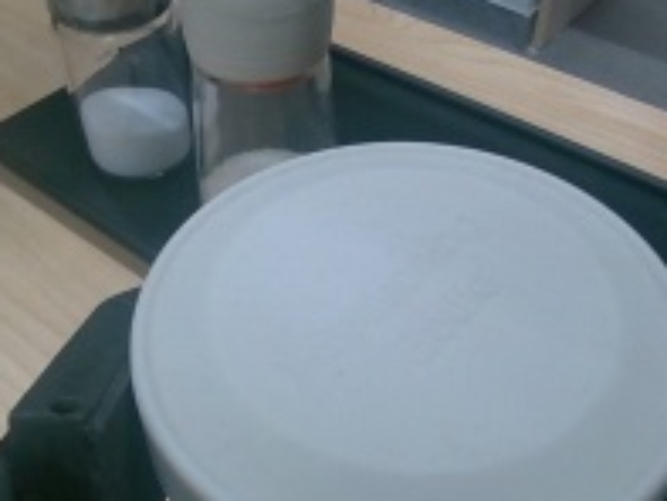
### Between the surface at (638, 258) and the lid near (418, 336), how far is it (cm)?
2.8 centimetres

### how about the surface at (370, 116), is it farther than 70 centimetres from the camera
Yes or no?
No

### Is the lid near (418, 336) out past 20 centimetres from the camera? Yes or no?
No

### How much farther from the camera is the surface at (28, 18) than the surface at (143, 143) (cm)?
17.6 centimetres

### depth of the surface at (638, 258)
I need it in cm.
8.4 centimetres

### which is deeper the surface at (482, 282) or the surface at (661, 170)
The surface at (661, 170)

### What distance is there between the surface at (28, 18) and the surface at (482, 282) (cm)?
58.8 centimetres

### the depth at the surface at (370, 336) (cm)?
7.6 centimetres

